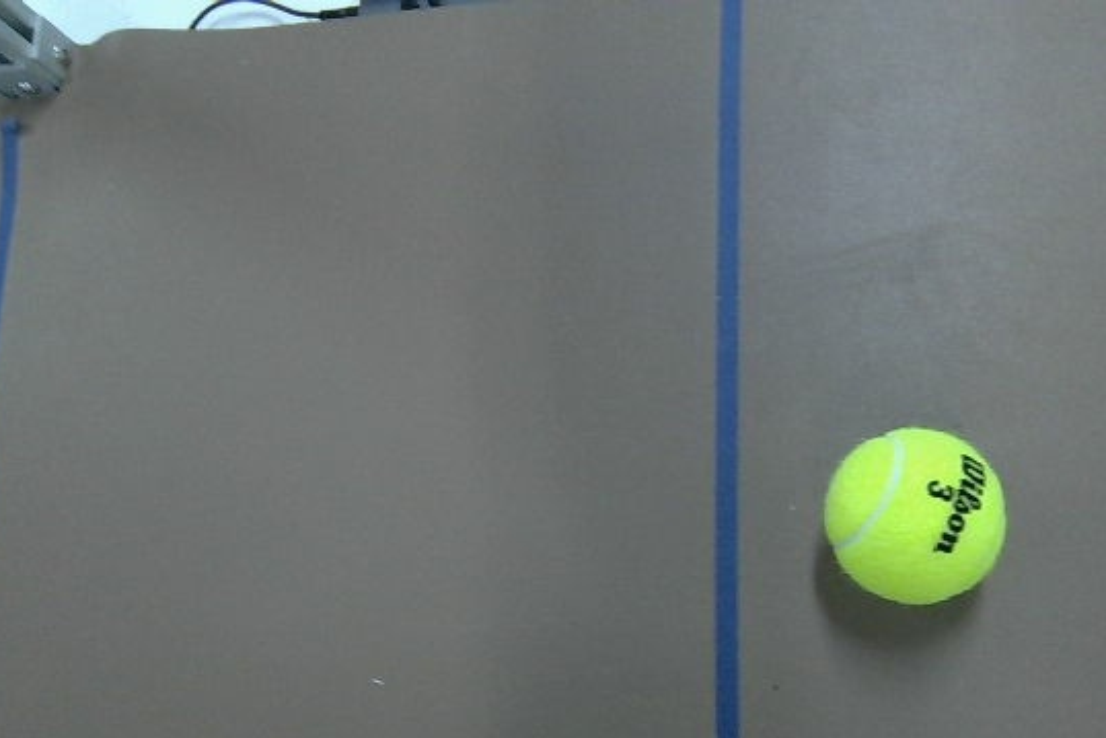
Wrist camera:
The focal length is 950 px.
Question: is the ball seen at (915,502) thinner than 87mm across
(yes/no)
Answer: Yes

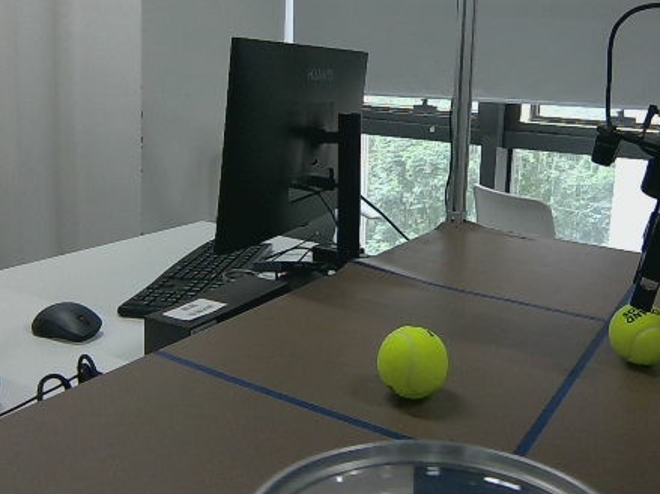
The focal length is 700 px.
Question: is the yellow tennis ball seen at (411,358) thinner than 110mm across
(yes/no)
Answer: Yes

